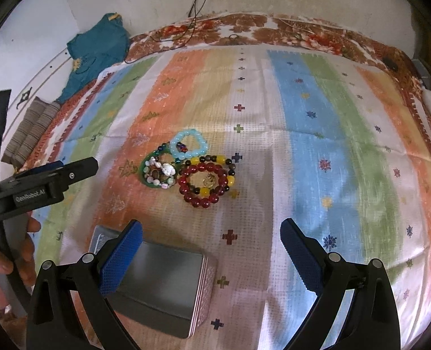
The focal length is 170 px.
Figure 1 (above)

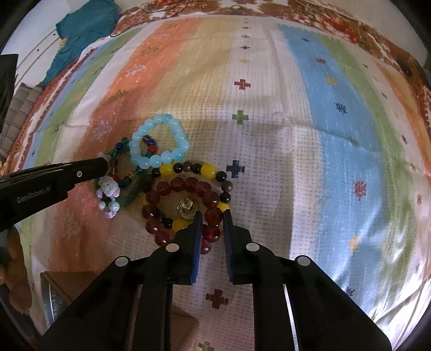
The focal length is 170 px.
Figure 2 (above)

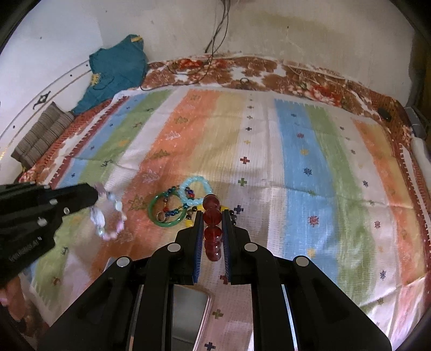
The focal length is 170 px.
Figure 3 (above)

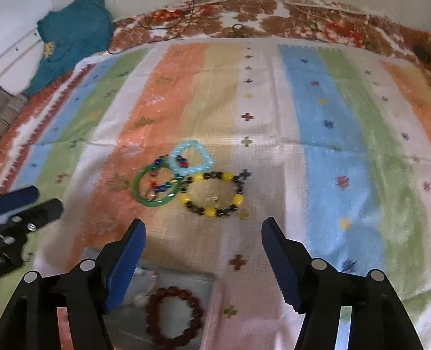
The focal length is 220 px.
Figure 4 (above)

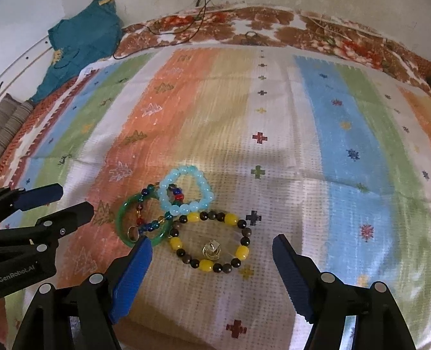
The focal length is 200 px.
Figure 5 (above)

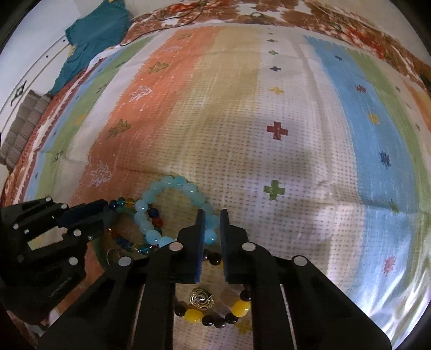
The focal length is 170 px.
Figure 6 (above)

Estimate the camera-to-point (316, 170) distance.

around 0.120 m

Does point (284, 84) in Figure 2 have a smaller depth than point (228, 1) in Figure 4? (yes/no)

yes

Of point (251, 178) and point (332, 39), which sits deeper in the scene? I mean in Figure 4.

point (332, 39)

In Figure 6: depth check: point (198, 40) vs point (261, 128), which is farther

point (198, 40)

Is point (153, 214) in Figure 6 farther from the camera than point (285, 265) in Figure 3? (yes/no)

yes

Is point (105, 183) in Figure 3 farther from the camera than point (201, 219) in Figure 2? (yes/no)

yes

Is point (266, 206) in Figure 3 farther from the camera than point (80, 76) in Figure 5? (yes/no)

no

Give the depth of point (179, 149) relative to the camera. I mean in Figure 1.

around 0.280 m

